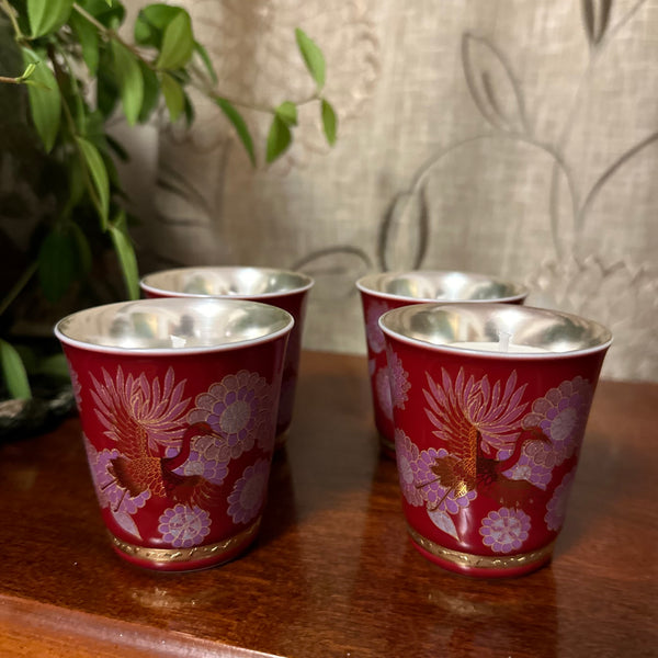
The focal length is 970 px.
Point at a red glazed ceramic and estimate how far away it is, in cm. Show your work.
Location: (178, 422)
Opposite edges: (173, 299), (184, 569)
Span in the image = √((184 − 173)² + (569 − 299)²) = 270 px
Physical span ≈ 8.3 cm
Distance = focal length × physical span ÷ span in the image = 970 × 8.3 ÷ 270 = 29.8 cm
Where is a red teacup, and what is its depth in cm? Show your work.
Location: (489, 427)
Opposite edges: (483, 576), (496, 304)
Span in the image = √((496 − 483)² + (576 − 304)²) = 272 px
Physical span ≈ 8.3 cm
Distance = focal length × physical span ÷ span in the image = 970 × 8.3 ÷ 272 = 29.6 cm
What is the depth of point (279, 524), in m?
0.33
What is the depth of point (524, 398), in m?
0.28
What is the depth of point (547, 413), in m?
0.29
